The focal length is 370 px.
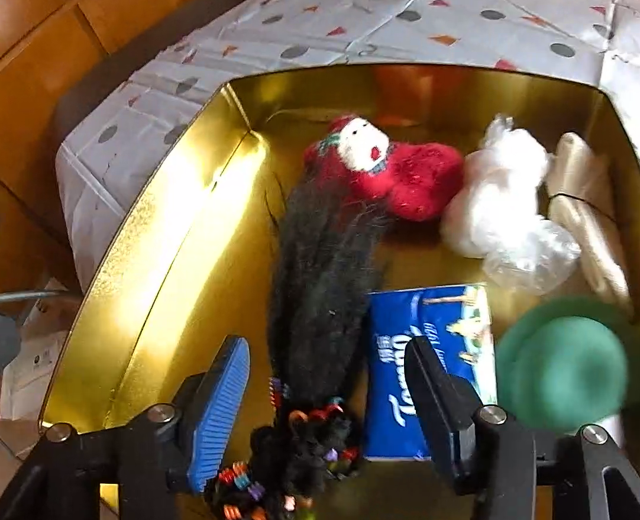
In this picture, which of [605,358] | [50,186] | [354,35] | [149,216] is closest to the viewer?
[605,358]

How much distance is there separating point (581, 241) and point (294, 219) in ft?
0.444

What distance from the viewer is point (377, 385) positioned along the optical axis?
0.456ft

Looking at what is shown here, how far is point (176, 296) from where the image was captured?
0.730 feet

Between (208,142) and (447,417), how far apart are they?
240 mm

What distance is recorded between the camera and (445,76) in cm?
20.1

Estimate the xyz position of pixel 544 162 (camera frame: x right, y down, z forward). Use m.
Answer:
(0.120, -0.051, 0.163)

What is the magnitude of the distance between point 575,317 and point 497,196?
66 mm

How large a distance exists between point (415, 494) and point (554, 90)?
23.8 cm

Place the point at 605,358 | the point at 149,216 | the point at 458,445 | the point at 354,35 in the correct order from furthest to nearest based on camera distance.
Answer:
the point at 354,35 > the point at 149,216 > the point at 605,358 > the point at 458,445

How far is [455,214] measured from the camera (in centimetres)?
16.5

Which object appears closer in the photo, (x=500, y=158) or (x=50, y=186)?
(x=500, y=158)

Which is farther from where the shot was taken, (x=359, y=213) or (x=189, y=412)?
(x=359, y=213)

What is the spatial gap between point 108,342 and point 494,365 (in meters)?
0.206

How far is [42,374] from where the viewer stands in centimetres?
55.4

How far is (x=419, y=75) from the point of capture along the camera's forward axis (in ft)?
0.683

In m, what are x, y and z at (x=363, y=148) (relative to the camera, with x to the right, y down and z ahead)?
(0.023, -0.058, 0.183)

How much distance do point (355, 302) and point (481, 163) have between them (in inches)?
3.67

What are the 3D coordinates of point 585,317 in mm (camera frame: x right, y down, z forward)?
(113, 25, 123)

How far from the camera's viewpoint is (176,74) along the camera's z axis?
1.330ft

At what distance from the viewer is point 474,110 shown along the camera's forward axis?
0.213 meters

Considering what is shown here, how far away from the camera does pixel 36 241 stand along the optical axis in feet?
2.379

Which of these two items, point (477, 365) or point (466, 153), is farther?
point (466, 153)
